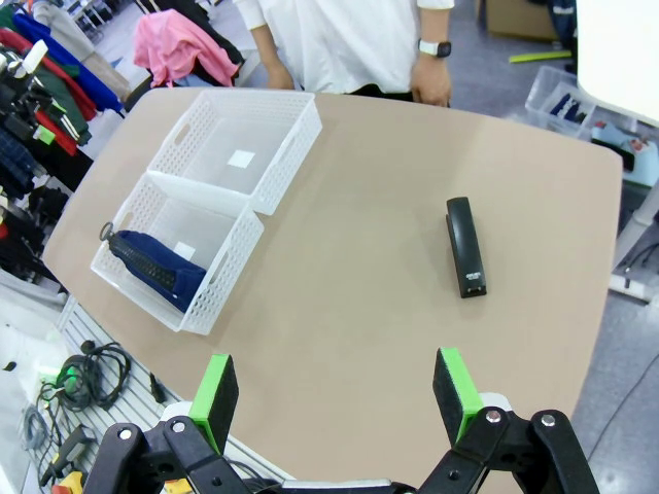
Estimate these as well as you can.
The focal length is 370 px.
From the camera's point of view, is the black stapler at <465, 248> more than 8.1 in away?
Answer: Yep.
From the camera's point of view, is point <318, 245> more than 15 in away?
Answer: Yep.
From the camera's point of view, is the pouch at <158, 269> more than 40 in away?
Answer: Nope.
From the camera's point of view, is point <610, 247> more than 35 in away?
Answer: Nope.
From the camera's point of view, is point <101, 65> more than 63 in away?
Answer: Yep.
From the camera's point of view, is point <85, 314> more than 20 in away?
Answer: Yep.
